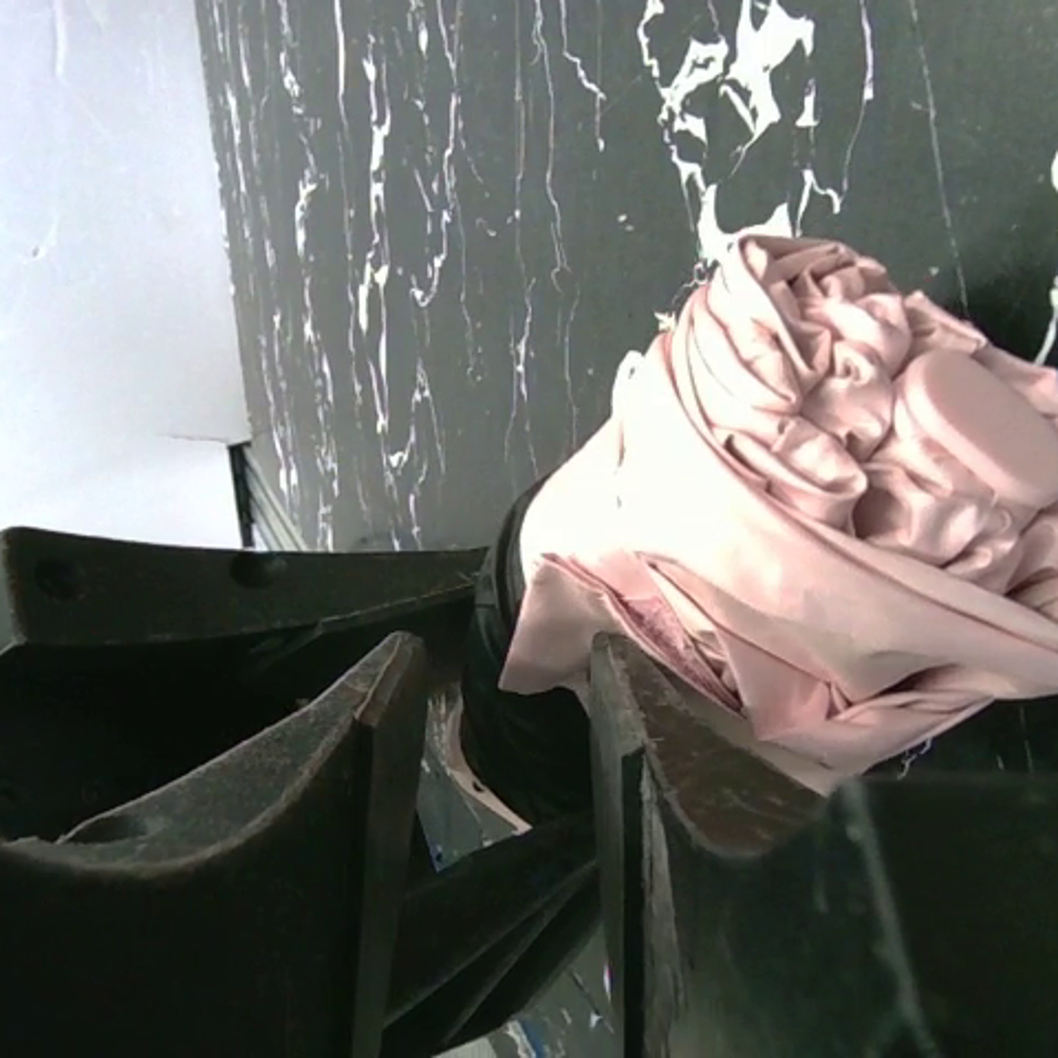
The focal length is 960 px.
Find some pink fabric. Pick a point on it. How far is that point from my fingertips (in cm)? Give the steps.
Where the fingertips would meet: pixel (504, 652), depth ≈ 14.9 cm
Pink fabric: pixel (867, 585), depth ≈ 10.4 cm
Forward = object depth - fingertip depth = 10.4 - 14.9 = -4.5 cm
Right of the fingertips ≈ 4.2 cm
Down from the fingertips ≈ -1.3 cm
Straight-line distance = √(forward² + right² + down²) = √((-4.5)² + 4.2² + (-1.3)²) = 6.3 cm
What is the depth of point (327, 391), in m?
0.487
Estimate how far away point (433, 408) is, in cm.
34.4
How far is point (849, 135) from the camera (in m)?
0.144
